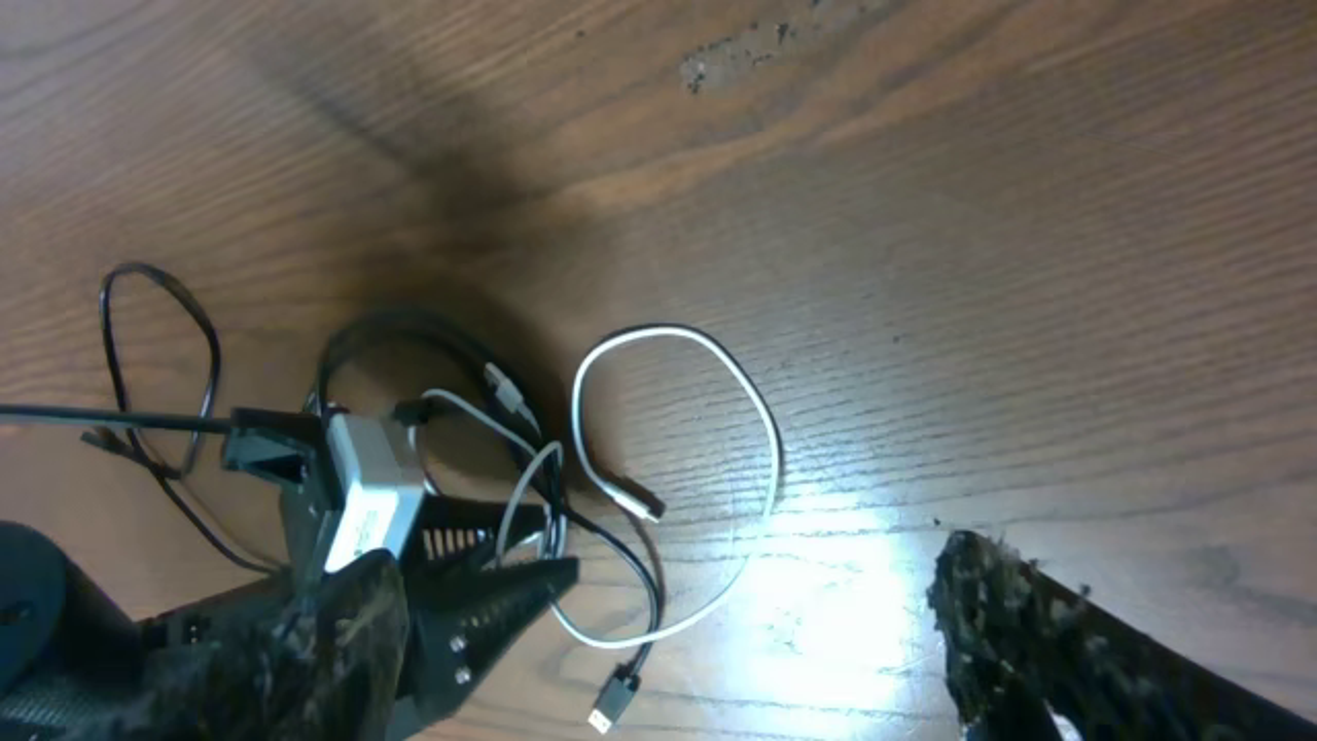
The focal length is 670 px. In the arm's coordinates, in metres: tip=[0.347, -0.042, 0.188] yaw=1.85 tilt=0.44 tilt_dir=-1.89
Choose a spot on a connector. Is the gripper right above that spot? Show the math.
Connector: at (620, 690)
Where the gripper would land: (828, 368)
Gap right in the image ≈ -0.099 m
Gap up in the image ≈ -0.181 m
Image right, in the arm's axes = (cos(yaw), sin(yaw)) = (cos(1.85), sin(1.85)) = (-0.276, 0.961)
Image up, in the arm's axes = (-sin(yaw), cos(yaw)) = (-0.961, -0.276)
Move = gap right · image right + gap up · image up = -0.099 · (-0.276, 0.961) + (-0.181) · (-0.961, -0.276) = (0.201, -0.045) m
New position = tip + move = (0.347, -0.042) + (0.201, -0.045) = (0.548, -0.087) m
Distance to move = √(0.201² + (-0.045)²) = 0.206 m
Lined up (within 0.02 m)? 0.206 ≥ 0.02, so no
